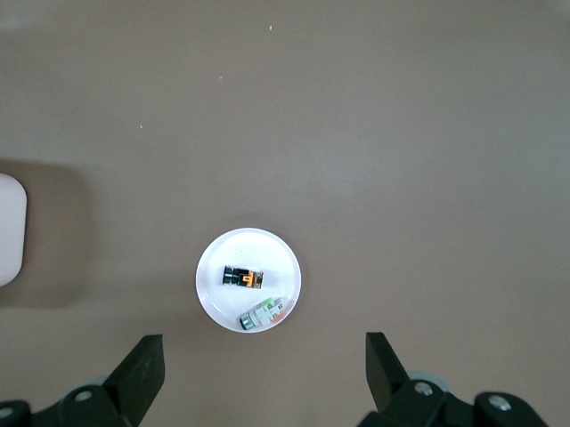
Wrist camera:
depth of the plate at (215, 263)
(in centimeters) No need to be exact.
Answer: 61 centimeters
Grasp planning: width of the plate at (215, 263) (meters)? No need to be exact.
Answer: 0.19 meters
